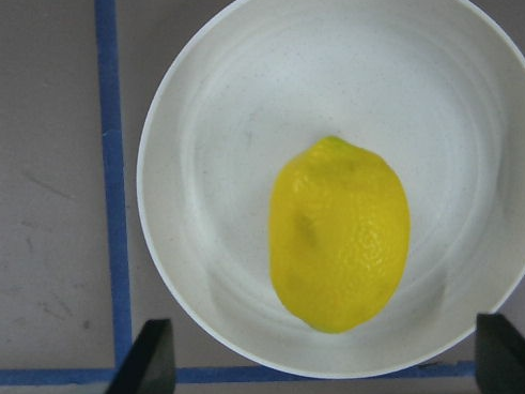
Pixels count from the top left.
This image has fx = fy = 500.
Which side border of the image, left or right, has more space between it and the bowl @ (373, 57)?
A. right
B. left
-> B. left
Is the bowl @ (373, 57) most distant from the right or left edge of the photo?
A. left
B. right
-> A. left
